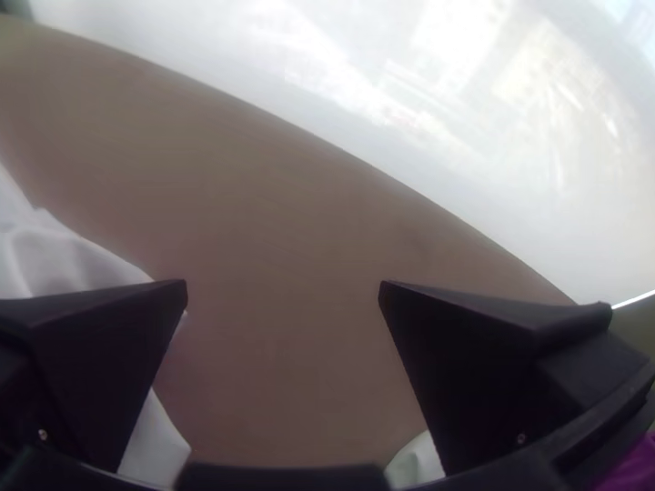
The point at column 202, row 152 sits 20.9 centimetres from the camera.
The point at column 369, row 375 sits 18.6 centimetres from the camera.
The point at column 473, row 157 sits 43.8 centimetres from the camera.
The point at column 336, row 276 sits 20.2 centimetres from the camera.
The point at column 522, row 21 sits 23.0 centimetres from the camera.
The point at column 500, row 347 sits 5.4 centimetres from the camera.
In camera coordinates, the point at column 496, row 20 has a depth of 24.9 centimetres.
